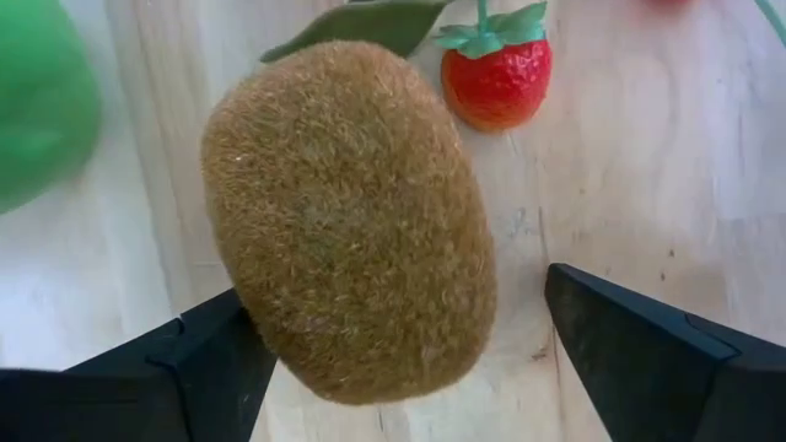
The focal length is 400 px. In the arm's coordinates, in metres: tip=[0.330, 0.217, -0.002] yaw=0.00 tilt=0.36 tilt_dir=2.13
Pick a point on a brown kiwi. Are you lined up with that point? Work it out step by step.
Brown kiwi: at (350, 221)
Where the gripper would land: (429, 288)
Offset right in the image ≈ -0.009 m
Offset up in the image ≈ 0.021 m
Image right, in the arm's axes = (cos(yaw), sin(yaw)) = (cos(0.00), sin(0.00)) = (1.000, 0.000)
Image up, in the arm's axes = (-sin(yaw), cos(yaw)) = (0.000, 1.000)
Move = offset right · image right + offset up · image up = -0.009 · (1.000, 0.000) + 0.021 · (0.000, 1.000) = (-0.009, 0.021) m
New position = tip + move = (0.330, 0.217) + (-0.009, 0.021) = (0.321, 0.238) m
Length of the move = √((-0.009)² + 0.021²) = 0.023 m
Lined up (within 0.02 m)? 0.023 ≥ 0.02, so no
